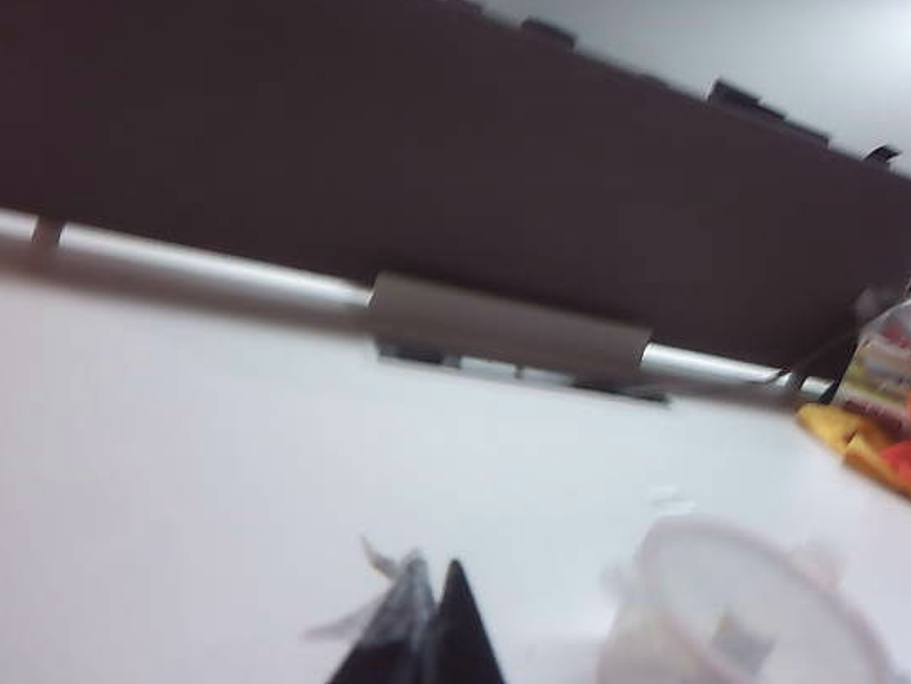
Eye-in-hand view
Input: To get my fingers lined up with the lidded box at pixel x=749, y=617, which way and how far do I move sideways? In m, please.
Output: 0.152 metres to the right.
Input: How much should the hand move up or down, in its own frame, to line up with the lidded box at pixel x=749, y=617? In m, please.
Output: 0.326 metres down.
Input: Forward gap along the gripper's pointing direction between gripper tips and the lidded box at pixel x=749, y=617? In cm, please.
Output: Approx. 24.7 centimetres.
